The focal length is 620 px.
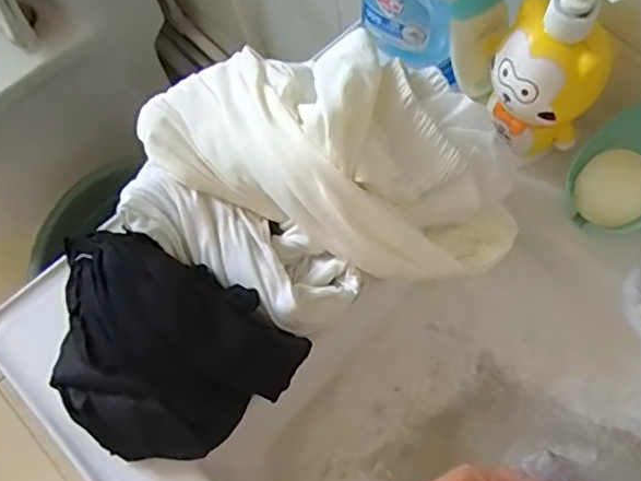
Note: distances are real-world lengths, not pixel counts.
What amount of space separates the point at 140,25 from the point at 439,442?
3.323 feet

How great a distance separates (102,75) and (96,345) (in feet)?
3.056

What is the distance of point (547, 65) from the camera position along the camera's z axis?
405 mm

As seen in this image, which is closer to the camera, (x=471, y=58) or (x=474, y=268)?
(x=474, y=268)

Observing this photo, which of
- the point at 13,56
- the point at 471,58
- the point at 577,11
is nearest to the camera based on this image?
the point at 577,11

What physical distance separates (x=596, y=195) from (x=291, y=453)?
0.318m

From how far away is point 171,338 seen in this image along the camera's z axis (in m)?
0.422

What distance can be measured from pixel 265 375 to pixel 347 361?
96 mm

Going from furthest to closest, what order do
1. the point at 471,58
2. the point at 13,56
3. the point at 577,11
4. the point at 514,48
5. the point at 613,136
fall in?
the point at 13,56, the point at 471,58, the point at 613,136, the point at 514,48, the point at 577,11

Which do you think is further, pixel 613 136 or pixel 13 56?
pixel 13 56

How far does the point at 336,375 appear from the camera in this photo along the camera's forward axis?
0.509 metres

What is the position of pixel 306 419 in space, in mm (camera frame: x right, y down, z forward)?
(-11, 146, 501)

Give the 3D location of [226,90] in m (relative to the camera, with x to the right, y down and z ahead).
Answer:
(-0.068, -0.110, 0.468)

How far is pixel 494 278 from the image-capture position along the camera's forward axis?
0.520 meters

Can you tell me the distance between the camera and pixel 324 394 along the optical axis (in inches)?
19.93

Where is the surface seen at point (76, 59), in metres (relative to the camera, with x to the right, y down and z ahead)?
(-0.432, -0.322, 1.166)

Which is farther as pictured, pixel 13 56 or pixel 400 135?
pixel 13 56

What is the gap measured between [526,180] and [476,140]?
0.296ft

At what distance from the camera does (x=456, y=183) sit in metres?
0.420

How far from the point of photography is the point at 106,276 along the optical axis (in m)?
0.432

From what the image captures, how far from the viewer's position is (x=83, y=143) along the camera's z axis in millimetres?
1324

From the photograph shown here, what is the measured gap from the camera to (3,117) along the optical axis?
3.748ft

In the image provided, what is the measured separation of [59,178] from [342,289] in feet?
3.508
